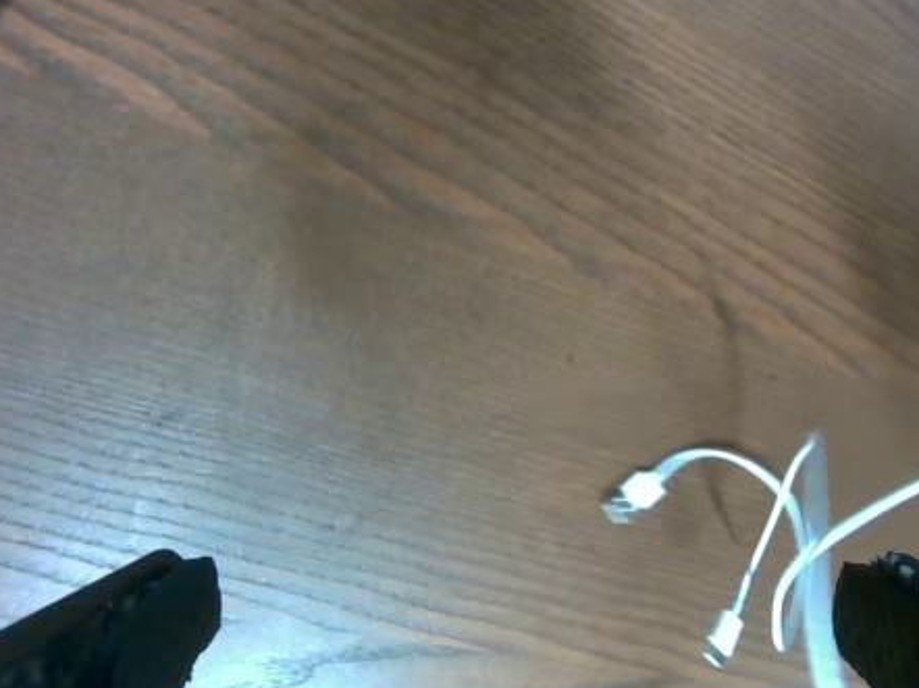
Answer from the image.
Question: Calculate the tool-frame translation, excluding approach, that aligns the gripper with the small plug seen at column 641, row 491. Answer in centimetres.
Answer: right 5.4 centimetres and down 13.6 centimetres

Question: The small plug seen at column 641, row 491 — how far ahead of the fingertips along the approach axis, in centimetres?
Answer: 20.0 centimetres

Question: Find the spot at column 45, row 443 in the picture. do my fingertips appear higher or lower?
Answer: lower

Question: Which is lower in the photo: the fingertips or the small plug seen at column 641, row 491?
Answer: the fingertips

